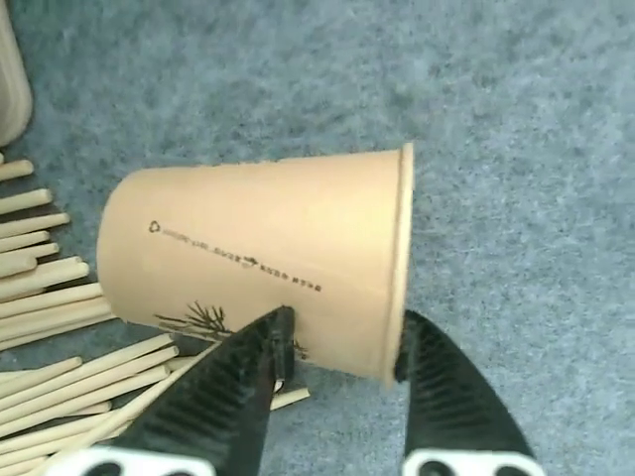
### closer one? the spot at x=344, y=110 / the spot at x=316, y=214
The spot at x=316, y=214

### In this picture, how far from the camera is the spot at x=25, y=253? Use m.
Approx. 0.174 m

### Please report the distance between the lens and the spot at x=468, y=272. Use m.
Approx. 0.175 m

